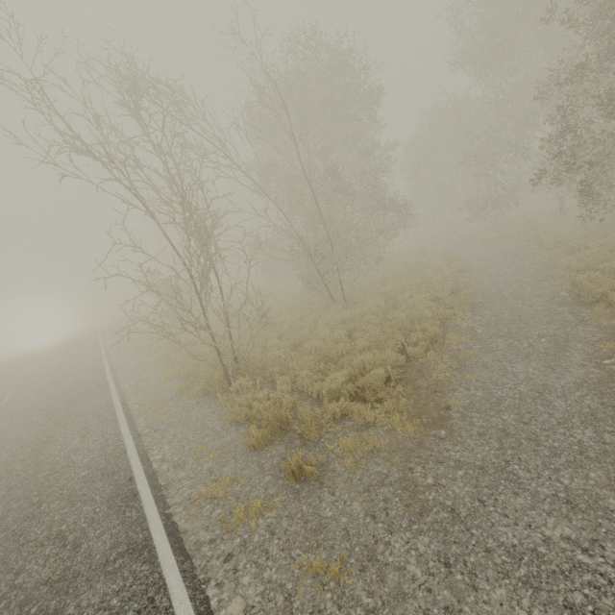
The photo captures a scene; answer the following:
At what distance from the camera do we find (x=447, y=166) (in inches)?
1225

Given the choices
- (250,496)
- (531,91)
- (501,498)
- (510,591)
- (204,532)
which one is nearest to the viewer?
(510,591)

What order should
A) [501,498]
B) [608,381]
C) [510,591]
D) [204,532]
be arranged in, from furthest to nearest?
[608,381] → [204,532] → [501,498] → [510,591]

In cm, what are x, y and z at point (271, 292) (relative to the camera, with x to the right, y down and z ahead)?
(-251, -104, 2141)

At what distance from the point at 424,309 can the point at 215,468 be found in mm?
7891

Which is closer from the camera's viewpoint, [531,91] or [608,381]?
[608,381]

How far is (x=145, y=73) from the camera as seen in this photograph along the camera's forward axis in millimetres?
8812

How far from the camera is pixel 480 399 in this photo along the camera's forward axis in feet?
20.1

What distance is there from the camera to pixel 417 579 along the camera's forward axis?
10.9 feet

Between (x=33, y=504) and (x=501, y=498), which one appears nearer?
(x=501, y=498)

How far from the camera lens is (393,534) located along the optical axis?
12.6 feet

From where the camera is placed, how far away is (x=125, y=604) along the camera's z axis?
3674 millimetres

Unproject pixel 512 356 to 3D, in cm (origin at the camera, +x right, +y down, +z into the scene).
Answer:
(486, 115, 728)

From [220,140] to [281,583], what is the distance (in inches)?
507

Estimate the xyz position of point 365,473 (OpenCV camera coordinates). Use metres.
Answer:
(0.92, 2.63, 4.87)

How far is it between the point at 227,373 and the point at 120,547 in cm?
485

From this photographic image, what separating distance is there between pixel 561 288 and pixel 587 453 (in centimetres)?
780

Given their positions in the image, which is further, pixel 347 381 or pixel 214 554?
pixel 347 381

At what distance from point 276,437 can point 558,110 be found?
14.7m

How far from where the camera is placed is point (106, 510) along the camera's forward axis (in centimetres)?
525

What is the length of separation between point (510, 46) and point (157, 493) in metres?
26.3

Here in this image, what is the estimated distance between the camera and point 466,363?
24.5 ft
